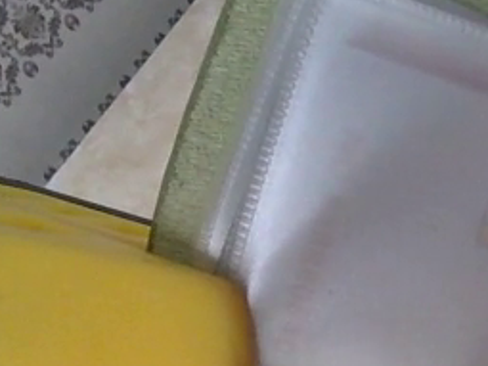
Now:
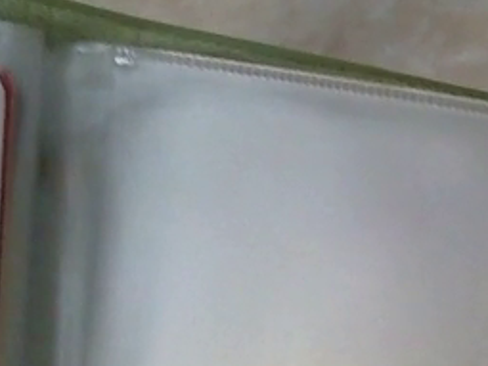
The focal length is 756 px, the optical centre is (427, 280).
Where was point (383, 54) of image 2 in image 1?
out of view
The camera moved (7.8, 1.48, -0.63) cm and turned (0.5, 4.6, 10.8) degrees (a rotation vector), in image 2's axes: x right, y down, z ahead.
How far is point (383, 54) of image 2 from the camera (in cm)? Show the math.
Match in image 1: out of view, so can't triangulate
Estimated depth ~ 50.5 cm
